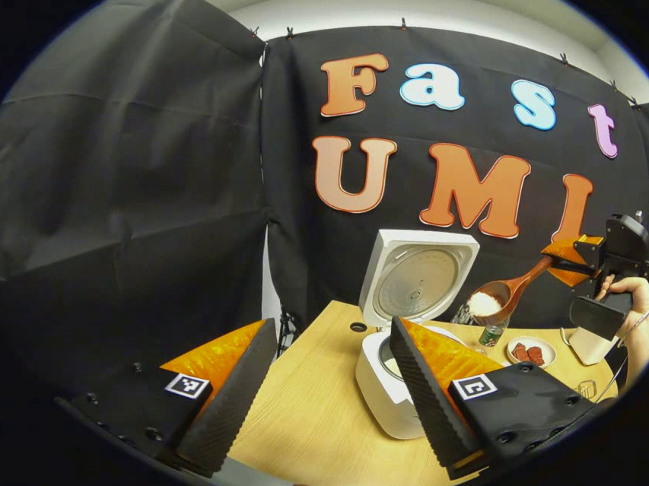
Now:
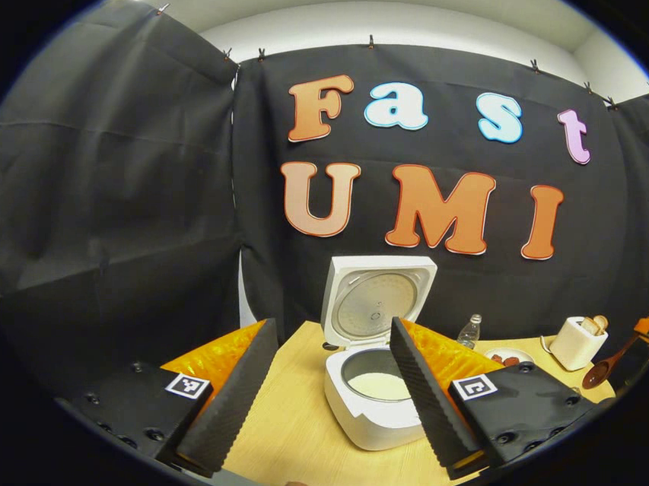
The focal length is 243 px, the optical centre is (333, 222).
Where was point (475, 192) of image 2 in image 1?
[510, 175]
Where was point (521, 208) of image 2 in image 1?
[553, 195]
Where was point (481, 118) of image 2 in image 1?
[517, 103]
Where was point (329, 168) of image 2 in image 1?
[364, 143]
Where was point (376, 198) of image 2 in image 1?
[412, 176]
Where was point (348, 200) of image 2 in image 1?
[382, 176]
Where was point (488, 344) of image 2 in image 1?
[514, 332]
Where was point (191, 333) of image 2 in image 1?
[212, 311]
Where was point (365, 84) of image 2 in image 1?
[400, 63]
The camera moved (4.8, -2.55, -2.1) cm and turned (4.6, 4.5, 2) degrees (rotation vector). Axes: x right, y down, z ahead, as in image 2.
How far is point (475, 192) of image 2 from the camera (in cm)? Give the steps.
Same point in image 1: (510, 175)
Lens distortion: too large to triangulate
Depth by eye ≈ 70.2 cm
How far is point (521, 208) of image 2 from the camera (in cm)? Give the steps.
Same point in image 1: (553, 195)
Lens distortion: too large to triangulate
Depth by eye ≈ 65.6 cm
